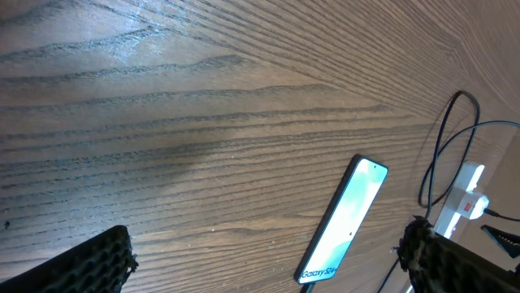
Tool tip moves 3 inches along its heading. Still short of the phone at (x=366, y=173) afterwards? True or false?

true

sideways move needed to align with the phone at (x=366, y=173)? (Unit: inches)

Compared with the fingertips, the phone at (x=366, y=173) sits off to the side by 4.4 inches right.

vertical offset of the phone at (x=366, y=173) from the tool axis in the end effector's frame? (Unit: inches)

For the arm to point straight at the phone at (x=366, y=173), its up/down shift in the gripper frame is 3.0 inches down.

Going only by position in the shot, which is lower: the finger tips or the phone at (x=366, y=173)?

The finger tips are lower in the shot.

